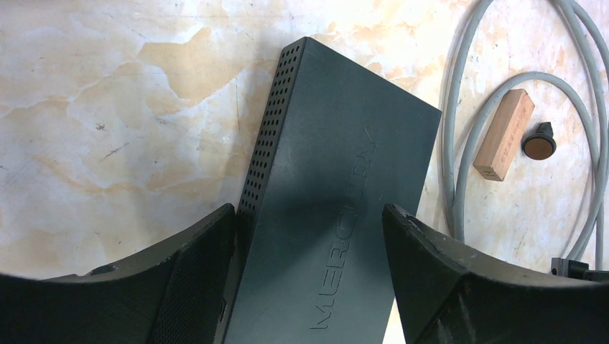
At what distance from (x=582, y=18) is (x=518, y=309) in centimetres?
40.2

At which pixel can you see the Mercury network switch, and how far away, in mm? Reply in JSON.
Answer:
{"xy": [337, 158], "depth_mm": 151}

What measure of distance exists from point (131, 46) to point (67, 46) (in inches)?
0.84

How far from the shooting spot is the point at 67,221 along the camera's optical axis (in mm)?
121

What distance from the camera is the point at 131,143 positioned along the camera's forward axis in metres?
0.129

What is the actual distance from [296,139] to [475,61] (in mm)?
182

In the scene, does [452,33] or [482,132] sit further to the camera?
[482,132]

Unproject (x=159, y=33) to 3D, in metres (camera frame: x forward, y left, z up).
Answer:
(0.130, 0.063, 0.059)

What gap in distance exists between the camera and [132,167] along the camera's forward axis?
0.427ft

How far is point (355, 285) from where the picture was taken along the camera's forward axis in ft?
0.545

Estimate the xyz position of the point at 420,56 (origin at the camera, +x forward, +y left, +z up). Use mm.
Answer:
(208, -75, 78)

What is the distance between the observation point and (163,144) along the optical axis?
0.444 ft

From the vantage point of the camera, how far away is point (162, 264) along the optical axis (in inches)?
3.04

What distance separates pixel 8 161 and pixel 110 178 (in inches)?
1.23

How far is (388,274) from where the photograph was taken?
0.177 m

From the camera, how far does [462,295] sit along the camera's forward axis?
2.91 inches

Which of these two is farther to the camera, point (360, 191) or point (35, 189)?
point (360, 191)

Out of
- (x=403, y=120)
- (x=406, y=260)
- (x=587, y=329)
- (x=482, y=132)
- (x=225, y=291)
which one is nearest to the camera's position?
(x=587, y=329)
